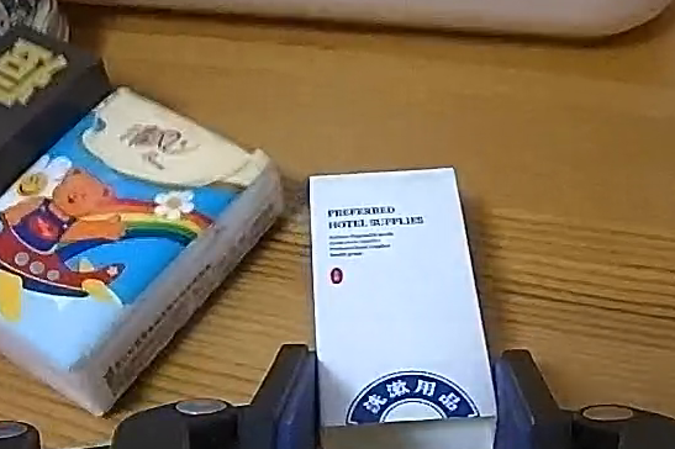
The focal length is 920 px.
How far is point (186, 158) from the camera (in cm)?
19.9
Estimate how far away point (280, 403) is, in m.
0.114
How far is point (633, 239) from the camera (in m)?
0.206
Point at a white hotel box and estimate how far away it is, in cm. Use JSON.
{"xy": [396, 296], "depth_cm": 15.6}
